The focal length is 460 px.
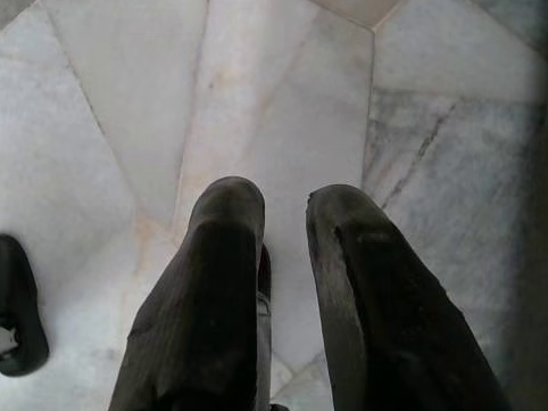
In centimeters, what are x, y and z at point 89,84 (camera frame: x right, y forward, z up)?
(-26.6, 63.4, 17.3)

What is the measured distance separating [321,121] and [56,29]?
0.40m

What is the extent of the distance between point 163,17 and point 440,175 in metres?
0.46

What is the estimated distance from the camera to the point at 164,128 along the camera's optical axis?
0.64 metres

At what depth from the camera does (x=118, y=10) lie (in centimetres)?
63.0

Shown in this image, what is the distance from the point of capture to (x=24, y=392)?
2.170 ft

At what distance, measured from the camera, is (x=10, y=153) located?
0.64 metres

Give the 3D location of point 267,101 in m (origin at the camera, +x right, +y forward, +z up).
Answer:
(-0.010, 0.648, 0.149)

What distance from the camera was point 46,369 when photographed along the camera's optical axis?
2.162ft

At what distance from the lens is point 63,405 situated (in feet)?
2.18

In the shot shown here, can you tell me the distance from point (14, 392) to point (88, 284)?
0.19m

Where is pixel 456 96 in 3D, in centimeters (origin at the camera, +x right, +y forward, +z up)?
(26.2, 65.8, 15.8)

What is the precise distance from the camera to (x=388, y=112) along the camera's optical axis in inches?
25.81

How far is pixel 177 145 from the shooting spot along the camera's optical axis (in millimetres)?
645

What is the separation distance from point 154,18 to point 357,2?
0.29 metres

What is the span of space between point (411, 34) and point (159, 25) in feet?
1.19

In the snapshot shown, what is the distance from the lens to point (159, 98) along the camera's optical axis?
0.64m

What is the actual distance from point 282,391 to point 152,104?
450mm
